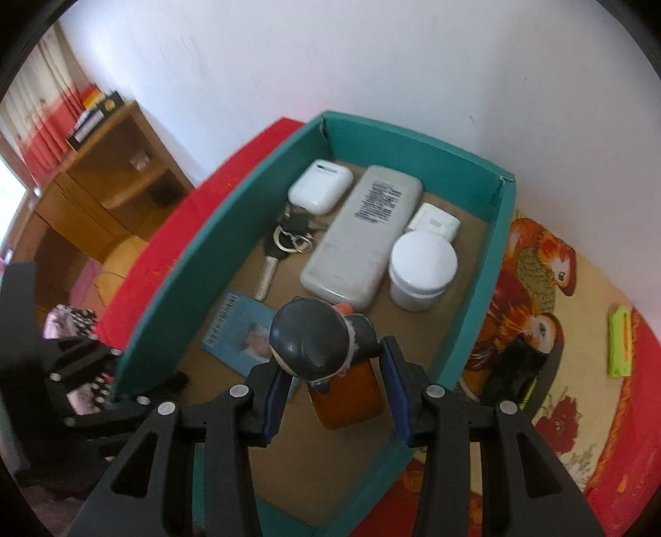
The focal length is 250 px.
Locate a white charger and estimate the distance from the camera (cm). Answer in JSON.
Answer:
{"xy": [436, 221], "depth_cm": 18.2}

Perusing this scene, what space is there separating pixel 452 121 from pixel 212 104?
1.453 ft

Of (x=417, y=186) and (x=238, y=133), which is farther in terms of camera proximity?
(x=238, y=133)

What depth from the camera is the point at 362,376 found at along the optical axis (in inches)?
4.30

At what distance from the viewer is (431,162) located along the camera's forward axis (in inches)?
7.53

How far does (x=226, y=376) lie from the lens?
0.169 meters

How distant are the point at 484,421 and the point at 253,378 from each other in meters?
0.082

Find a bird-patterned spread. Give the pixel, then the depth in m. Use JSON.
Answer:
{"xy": [537, 268], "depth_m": 0.176}

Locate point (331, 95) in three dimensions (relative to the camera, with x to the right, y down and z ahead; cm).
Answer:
(-0.6, -20.8, 23.9)

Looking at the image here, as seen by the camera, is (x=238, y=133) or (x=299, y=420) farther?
(x=238, y=133)

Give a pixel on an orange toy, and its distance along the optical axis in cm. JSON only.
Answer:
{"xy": [351, 392], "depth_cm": 10.7}

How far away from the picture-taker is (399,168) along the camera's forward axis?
0.705 ft

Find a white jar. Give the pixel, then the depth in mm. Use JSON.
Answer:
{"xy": [421, 268], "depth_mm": 144}

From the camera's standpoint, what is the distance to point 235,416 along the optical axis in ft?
0.209

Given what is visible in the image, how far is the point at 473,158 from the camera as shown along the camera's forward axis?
0.168 m

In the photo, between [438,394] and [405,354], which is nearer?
[438,394]

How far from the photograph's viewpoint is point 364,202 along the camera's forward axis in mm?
201

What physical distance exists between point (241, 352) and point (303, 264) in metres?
0.085

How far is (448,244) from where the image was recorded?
0.484 feet

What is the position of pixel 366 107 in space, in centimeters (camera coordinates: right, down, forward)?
(3.3, -18.3, 23.2)

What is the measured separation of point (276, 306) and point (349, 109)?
0.229 m
